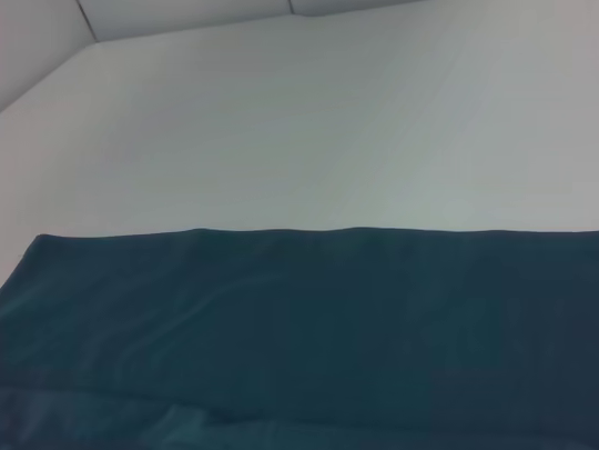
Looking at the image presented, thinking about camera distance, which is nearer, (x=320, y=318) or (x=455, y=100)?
(x=320, y=318)

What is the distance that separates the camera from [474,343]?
0.389 metres

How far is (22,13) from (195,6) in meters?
0.264

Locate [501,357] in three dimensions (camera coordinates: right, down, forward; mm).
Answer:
(112, 73, 376)

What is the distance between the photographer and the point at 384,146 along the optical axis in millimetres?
592

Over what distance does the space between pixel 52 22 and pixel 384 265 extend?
2.668 ft

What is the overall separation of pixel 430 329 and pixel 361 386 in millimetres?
56

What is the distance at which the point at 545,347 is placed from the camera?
373 millimetres

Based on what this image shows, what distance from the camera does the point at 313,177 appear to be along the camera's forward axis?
1.922 feet

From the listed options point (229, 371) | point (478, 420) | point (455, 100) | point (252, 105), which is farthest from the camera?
point (252, 105)

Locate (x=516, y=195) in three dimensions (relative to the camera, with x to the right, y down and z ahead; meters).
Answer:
(0.156, -0.022, 0.486)

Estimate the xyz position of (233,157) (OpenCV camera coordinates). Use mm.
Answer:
(-65, -67, 659)

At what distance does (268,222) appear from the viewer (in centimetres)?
54.9

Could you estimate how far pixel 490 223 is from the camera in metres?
0.468

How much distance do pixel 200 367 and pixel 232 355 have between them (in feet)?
0.072

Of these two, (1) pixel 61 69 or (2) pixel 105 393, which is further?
(1) pixel 61 69

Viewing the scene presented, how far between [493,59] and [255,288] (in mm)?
349

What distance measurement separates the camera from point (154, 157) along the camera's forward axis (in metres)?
0.713

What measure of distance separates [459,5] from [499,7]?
53mm

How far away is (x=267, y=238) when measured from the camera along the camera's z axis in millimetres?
532

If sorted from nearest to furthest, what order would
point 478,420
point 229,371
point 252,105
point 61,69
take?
1. point 478,420
2. point 229,371
3. point 252,105
4. point 61,69

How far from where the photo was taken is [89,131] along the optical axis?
2.719 ft

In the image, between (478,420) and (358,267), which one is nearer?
(478,420)
